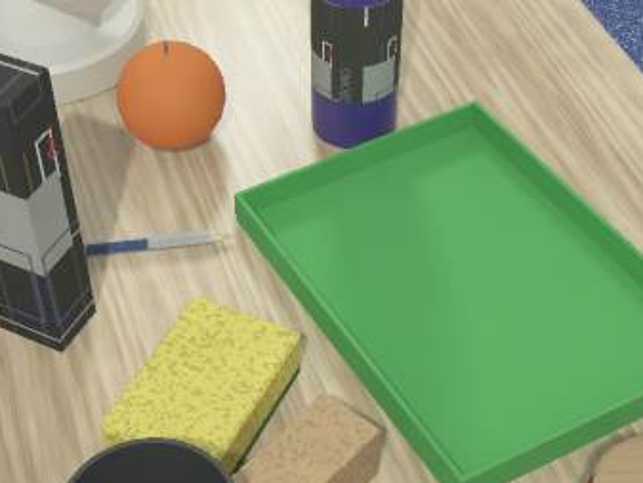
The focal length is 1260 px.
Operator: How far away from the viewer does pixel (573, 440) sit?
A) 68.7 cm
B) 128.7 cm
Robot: A)
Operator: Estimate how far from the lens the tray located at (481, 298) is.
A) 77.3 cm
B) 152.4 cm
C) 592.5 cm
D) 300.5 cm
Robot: A)
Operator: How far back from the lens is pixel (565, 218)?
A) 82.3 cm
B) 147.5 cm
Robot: A)
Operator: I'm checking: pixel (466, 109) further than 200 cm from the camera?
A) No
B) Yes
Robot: A)
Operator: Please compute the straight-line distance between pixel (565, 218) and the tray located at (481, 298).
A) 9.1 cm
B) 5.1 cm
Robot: A)
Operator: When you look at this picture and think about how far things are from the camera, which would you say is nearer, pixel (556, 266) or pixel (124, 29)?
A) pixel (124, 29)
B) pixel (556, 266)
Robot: B)
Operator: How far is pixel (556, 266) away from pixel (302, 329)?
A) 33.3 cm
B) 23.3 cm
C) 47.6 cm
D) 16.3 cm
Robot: D)
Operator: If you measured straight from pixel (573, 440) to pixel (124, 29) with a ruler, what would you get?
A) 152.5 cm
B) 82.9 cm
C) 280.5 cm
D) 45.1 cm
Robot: D)
